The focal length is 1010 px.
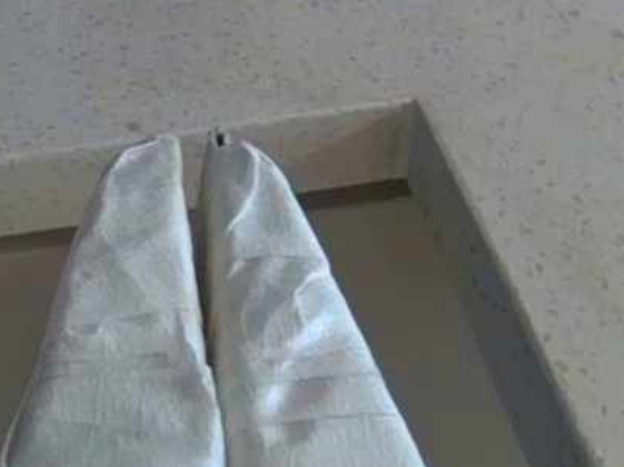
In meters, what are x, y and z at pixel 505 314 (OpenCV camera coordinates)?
(0.055, 0.024, 0.319)

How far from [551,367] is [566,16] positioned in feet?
0.507

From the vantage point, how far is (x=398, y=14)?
393 millimetres

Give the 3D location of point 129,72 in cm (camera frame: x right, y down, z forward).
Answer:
(-6.8, -5.9, 36.4)

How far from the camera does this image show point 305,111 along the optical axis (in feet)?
1.167

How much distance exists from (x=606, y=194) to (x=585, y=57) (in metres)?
0.065

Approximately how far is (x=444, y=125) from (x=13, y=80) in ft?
0.503

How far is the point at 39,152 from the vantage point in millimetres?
331

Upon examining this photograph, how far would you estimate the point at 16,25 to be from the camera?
37.8 centimetres

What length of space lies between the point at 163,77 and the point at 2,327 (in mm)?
113

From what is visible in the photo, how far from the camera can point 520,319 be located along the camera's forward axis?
0.313 meters

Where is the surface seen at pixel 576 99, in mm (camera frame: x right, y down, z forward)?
(87, -46, 372)

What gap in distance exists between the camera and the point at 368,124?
14.23 inches

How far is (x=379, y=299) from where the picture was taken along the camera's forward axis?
1.265ft

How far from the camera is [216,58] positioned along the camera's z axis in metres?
0.372

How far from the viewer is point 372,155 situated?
0.367 metres
